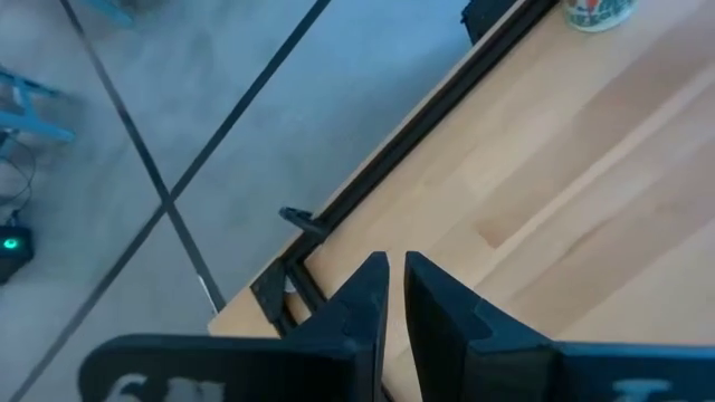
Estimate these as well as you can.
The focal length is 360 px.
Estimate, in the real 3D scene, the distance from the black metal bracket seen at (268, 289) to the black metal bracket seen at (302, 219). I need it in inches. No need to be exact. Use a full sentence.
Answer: As the crow flies, the black metal bracket seen at (268, 289) to the black metal bracket seen at (302, 219) is 4 inches.
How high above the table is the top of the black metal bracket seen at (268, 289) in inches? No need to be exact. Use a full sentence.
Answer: Measured up from the table, the highest point of the black metal bracket seen at (268, 289) is at 1 inch.
